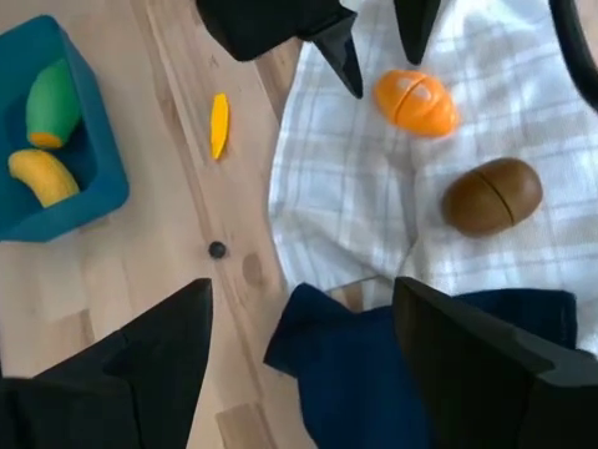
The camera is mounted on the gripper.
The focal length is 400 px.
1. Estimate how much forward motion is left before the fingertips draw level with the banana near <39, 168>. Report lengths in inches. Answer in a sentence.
For the fingertips to be even with the banana near <39, 168>, the arm must advance 10.3 in.
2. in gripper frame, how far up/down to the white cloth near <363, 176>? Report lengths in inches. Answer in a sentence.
The up/down move of the end effector in its own frame that lines it up with the white cloth near <363, 176> is 1.1 in down.
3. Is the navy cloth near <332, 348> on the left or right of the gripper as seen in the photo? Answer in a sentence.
In the photo, the navy cloth near <332, 348> is found to the right of the gripper.
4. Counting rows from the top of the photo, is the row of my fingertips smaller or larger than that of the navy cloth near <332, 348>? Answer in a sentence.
The row number is smaller for the fingertips.
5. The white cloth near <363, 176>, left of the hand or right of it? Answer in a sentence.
From the hand's current position, the white cloth near <363, 176> is to the right.
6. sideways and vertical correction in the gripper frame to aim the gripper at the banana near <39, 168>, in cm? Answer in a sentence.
The sideways and vertical offset from the gripper's axis to the banana near <39, 168> is 22.1 cm to the left and 2.5 cm down.
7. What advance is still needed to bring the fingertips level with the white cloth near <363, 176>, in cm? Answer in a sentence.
Depth-wise, along the approach, the white cloth near <363, 176> lies in front of the fingers by 24.5 cm.
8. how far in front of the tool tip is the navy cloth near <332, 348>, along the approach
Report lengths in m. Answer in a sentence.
The remaining forward travel before the fingers are even with the navy cloth near <332, 348> is 0.136 m.
